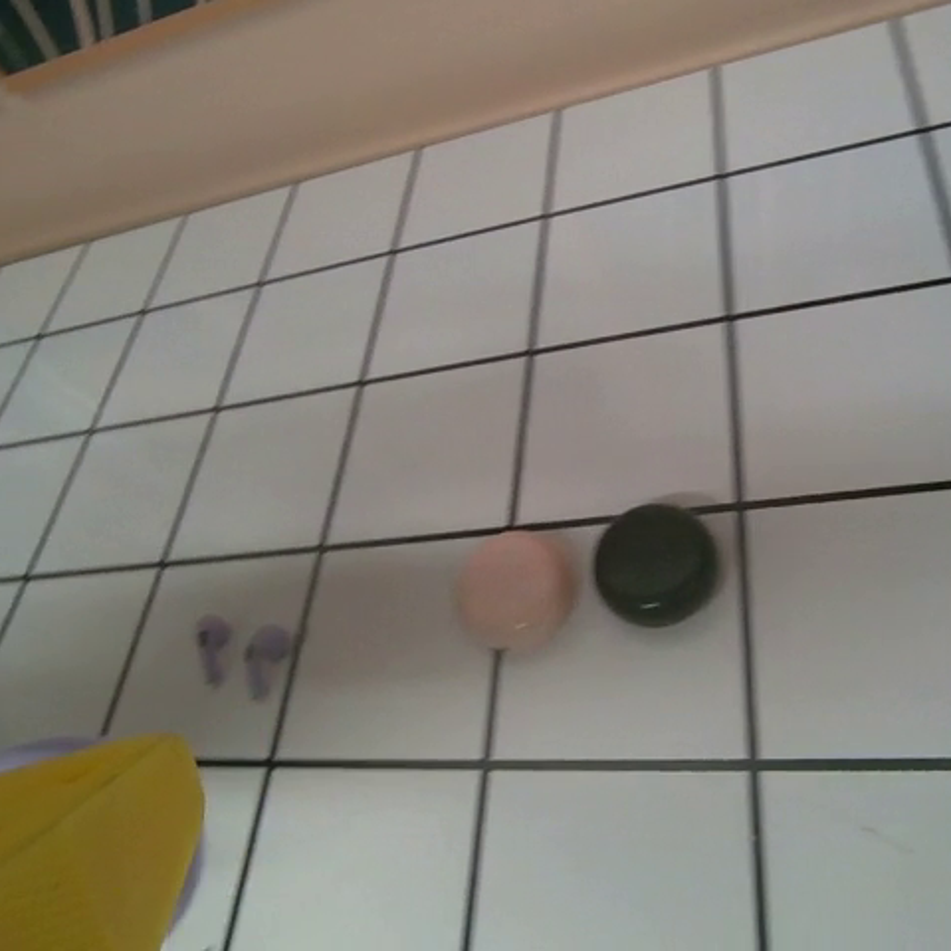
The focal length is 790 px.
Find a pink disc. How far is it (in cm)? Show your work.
Position in the image: (514, 593)
Edges: (456, 590), (573, 590)
Apparent size = 573 - 456 = 117 px
True size ~ 4.8 cm
Distance from the camera = focal length * true size / apparent size = 790 * 4.8 / 117 = 32.4 cm
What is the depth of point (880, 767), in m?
0.252
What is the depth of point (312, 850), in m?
0.302
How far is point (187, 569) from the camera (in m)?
0.402
